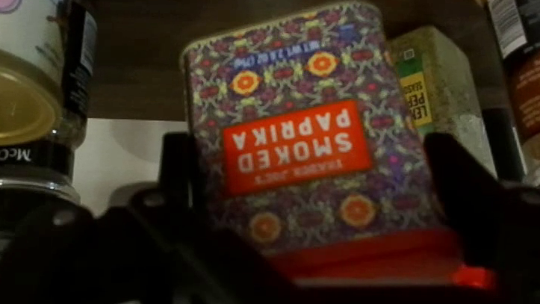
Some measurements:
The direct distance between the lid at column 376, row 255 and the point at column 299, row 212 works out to 0.02m.
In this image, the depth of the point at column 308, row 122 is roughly 0.15m.
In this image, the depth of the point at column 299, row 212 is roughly 0.13m.
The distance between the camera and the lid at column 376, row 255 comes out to 0.13m.
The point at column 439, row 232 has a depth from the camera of 0.13m.
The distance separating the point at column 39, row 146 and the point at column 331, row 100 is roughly 0.15m.
